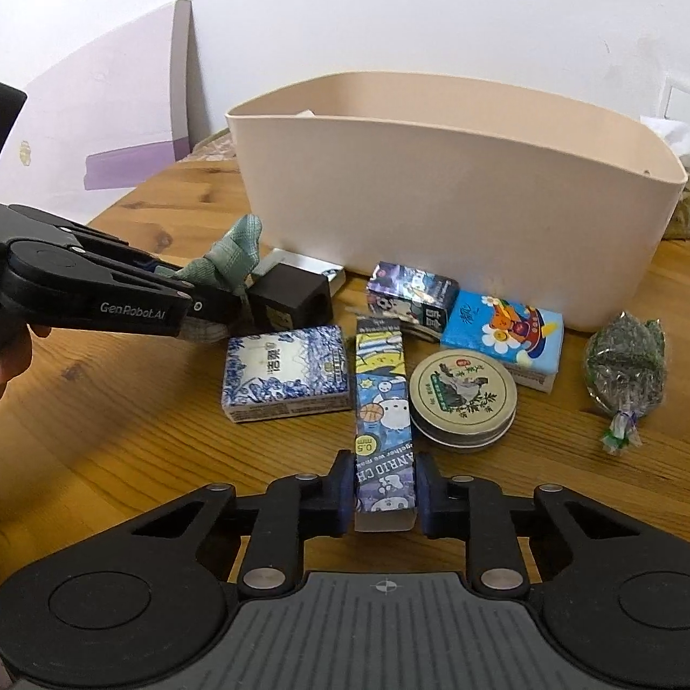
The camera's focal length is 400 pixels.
The round tin at (462, 394) lies, in relation to the black box at (291, 297), on the right side of it in the image.
Vertical direction of the cartoon-printed box at (384, 440) from the black box at (291, 297) in the frame: down
the cartoon-printed box at (384, 440) is the destination; in depth from the camera, the black box at (291, 297) goes closer
Seen from the camera, the offset of the cartoon-printed box at (384, 440) from the round tin at (462, 394) is 3.6 centimetres to the left, 1.4 centimetres down and 4.1 centimetres back.
